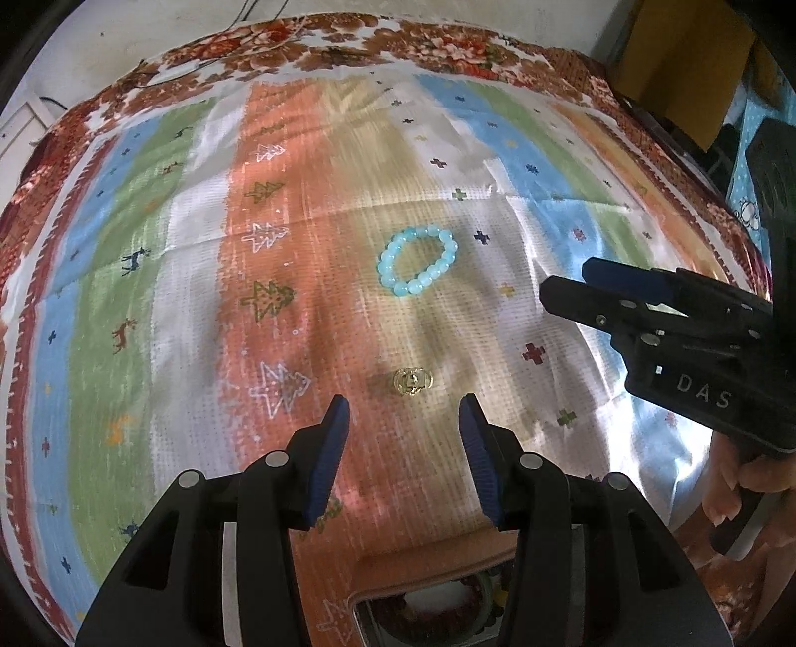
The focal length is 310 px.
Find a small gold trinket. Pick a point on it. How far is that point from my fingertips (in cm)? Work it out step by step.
Where the fingertips would meet: at (403, 408), depth: about 13.1 cm
Small gold trinket: at (407, 380), depth: about 20.5 cm
Forward = object depth - fingertip depth = 20.5 - 13.1 = 7.4 cm
Right of the fingertips: about 0.3 cm
Down from the fingertips: about 0.0 cm
Straight-line distance = sqrt(forward^2 + right^2 + down^2) = sqrt(7.4^2 + 0.3^2 + 0.0^2) = 7.4 cm
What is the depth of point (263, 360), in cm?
19.4
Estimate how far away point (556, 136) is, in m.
0.436
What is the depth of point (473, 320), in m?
0.234
